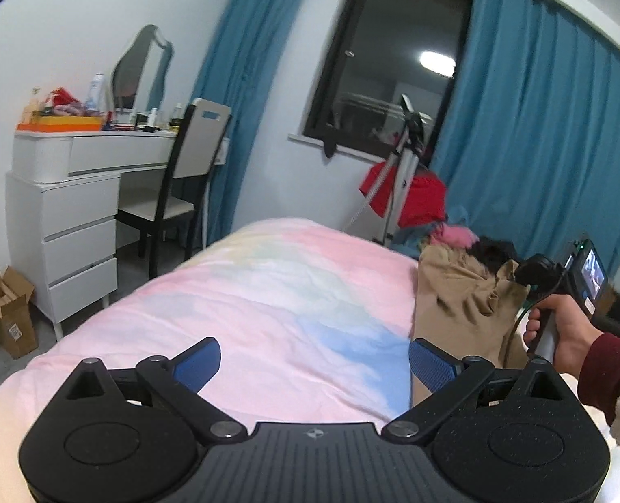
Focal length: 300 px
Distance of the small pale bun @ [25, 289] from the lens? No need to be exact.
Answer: no small pale bun in this image
Do you have the pastel bed in sight?
Answer: yes
How far is it from the surface at [389, 104] over to the white dresser @ [65, 213]? No need to be exact.
Answer: 1.7 metres
Give the pixel coordinates of a red garment.
Answer: [424, 199]
